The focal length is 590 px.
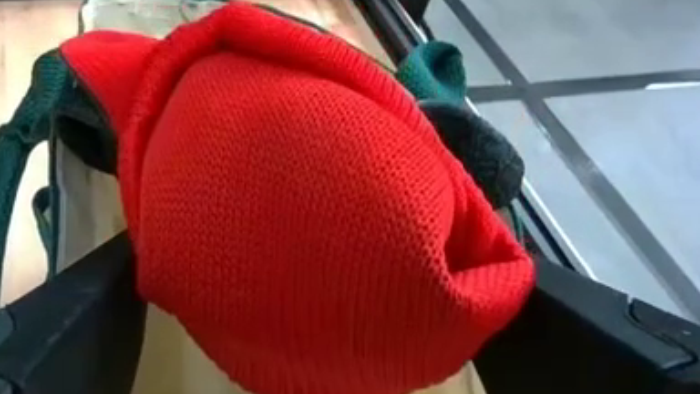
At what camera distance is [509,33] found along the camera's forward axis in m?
2.13

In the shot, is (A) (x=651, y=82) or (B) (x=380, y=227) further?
(A) (x=651, y=82)

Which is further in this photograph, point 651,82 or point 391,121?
point 651,82

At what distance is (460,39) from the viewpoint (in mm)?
2026

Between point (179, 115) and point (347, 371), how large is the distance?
4.2 centimetres

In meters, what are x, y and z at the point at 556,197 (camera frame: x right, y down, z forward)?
(0.533, -0.001, 1.658)

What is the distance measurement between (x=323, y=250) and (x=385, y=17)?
418 mm

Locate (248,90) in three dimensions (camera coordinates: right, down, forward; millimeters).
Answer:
(-14, -15, 82)

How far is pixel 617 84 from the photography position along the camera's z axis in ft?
6.83

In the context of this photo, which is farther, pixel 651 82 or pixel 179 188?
pixel 651 82

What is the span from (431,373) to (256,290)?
25 millimetres

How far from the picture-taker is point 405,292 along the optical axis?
0.07 metres

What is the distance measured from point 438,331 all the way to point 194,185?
0.04 meters

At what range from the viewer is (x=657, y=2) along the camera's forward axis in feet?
8.31

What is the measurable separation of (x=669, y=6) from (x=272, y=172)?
9.410 ft

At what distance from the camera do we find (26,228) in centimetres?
28.5

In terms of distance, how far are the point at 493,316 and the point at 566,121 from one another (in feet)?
6.30

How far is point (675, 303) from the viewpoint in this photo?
153.7 cm

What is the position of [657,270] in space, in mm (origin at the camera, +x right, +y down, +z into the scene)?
(739, 176, 1589)

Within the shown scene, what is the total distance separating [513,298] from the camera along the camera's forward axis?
0.08 meters

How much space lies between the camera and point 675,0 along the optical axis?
2.58m
